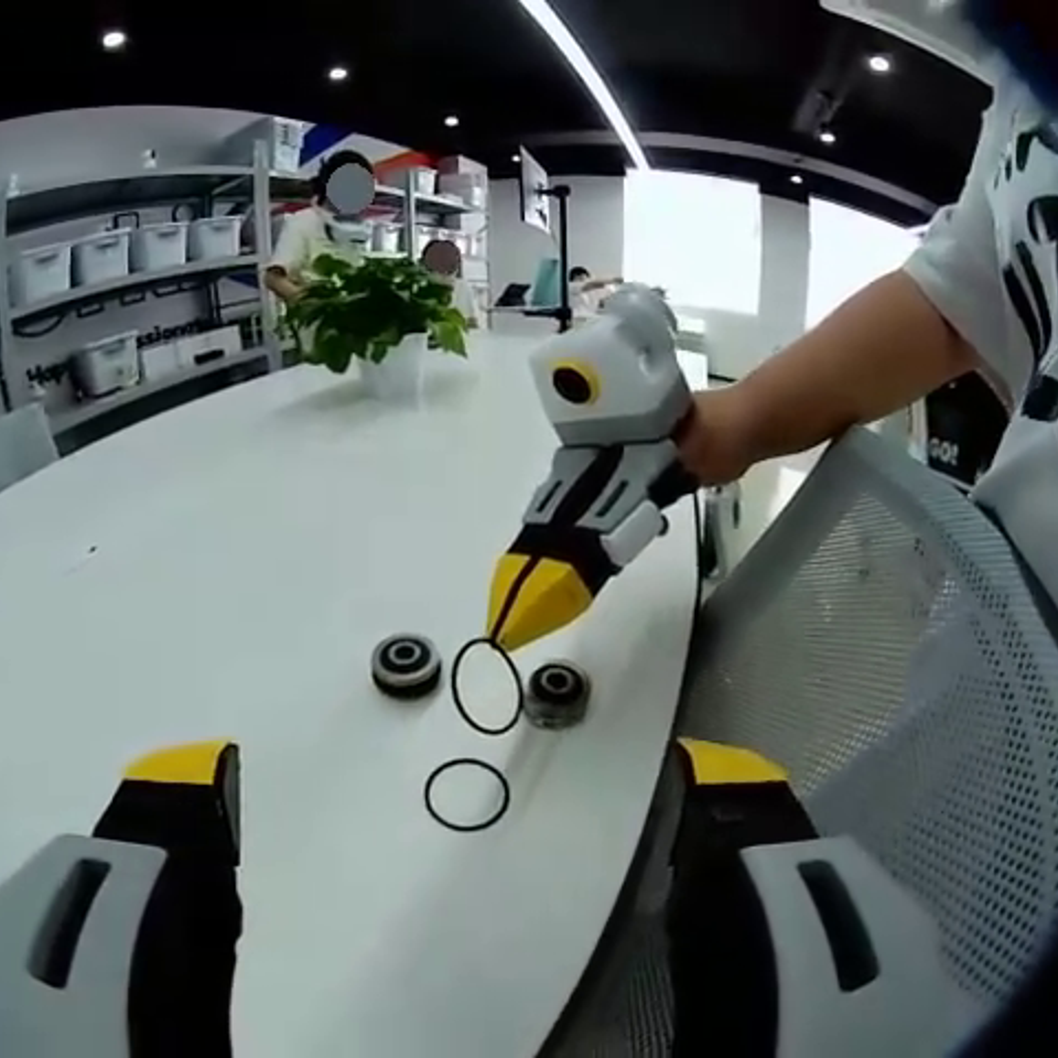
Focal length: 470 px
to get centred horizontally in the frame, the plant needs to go right.
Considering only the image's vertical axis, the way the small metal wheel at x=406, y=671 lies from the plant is down.
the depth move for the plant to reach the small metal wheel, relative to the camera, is closer
